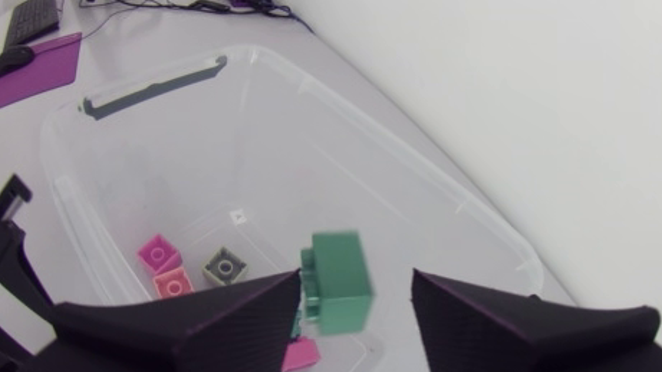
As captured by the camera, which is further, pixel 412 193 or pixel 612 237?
pixel 612 237

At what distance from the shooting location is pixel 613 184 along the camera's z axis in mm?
330

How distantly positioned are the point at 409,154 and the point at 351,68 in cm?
52.8

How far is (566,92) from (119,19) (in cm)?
93.3

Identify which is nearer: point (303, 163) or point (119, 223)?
point (303, 163)

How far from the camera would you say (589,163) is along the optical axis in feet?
1.17

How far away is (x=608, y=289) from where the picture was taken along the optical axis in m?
0.35

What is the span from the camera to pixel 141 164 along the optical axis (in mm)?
355

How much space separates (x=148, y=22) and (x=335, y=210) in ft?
2.28

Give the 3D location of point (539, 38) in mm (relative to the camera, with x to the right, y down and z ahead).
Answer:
(298, -221, 371)

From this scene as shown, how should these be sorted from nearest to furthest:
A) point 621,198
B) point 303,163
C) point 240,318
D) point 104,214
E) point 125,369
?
point 125,369 → point 240,318 → point 303,163 → point 104,214 → point 621,198

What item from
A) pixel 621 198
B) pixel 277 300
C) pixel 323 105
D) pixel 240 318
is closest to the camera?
pixel 240 318

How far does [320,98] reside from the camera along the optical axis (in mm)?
235

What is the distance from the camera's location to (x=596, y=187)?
35.4cm

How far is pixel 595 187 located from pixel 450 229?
0.34 meters

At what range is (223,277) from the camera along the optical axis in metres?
0.28

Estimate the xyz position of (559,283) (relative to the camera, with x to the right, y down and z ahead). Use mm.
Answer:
(361, 156, 412)

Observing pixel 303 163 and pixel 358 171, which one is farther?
pixel 303 163

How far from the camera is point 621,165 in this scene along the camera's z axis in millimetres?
316

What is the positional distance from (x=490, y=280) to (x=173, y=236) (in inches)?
11.52

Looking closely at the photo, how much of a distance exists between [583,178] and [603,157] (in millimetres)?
47

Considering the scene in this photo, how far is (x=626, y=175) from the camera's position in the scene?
0.31 meters

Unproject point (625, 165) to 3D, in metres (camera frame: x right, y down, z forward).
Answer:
(0.399, -0.031, 0.311)
